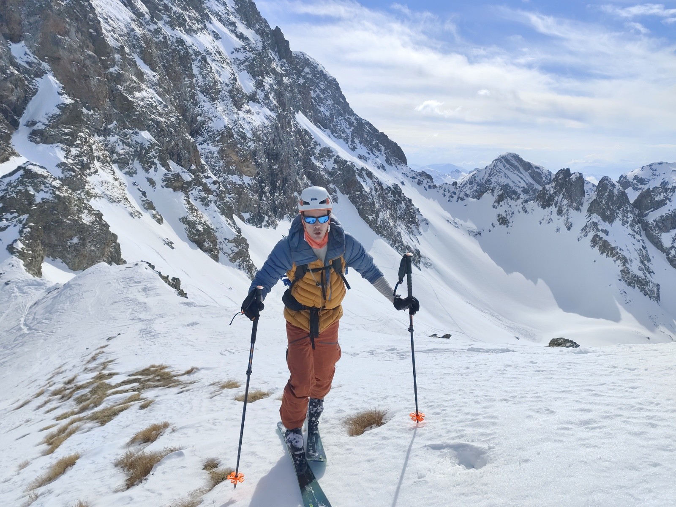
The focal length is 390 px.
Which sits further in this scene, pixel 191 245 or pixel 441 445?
pixel 191 245

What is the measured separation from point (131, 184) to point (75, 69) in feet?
54.9

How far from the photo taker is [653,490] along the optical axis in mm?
3332

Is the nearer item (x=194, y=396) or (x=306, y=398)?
(x=306, y=398)

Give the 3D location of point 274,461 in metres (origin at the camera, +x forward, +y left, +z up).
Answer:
(5.43, 0.88, -2.90)

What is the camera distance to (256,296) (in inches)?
209

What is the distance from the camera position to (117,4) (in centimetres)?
6988

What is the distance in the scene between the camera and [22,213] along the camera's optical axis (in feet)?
95.8

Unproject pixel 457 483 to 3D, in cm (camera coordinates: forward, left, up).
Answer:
(402, -123, -238)

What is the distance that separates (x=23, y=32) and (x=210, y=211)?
105 ft

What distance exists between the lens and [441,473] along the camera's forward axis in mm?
4301

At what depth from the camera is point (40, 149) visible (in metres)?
43.5

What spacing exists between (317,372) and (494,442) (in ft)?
7.83

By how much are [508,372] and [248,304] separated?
227 inches

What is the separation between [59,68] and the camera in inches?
2021

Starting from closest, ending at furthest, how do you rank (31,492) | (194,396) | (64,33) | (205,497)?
1. (205,497)
2. (31,492)
3. (194,396)
4. (64,33)

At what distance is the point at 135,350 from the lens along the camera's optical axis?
47.8 ft

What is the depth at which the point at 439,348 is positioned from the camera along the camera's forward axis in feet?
44.8

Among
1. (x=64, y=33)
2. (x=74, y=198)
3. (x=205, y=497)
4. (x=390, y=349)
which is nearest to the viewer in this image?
(x=205, y=497)

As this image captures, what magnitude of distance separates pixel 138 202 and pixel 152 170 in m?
8.49

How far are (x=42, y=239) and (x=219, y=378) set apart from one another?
92.2 feet

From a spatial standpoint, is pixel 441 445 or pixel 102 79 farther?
pixel 102 79

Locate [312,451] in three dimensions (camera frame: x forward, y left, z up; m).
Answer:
(5.23, 0.34, -2.66)
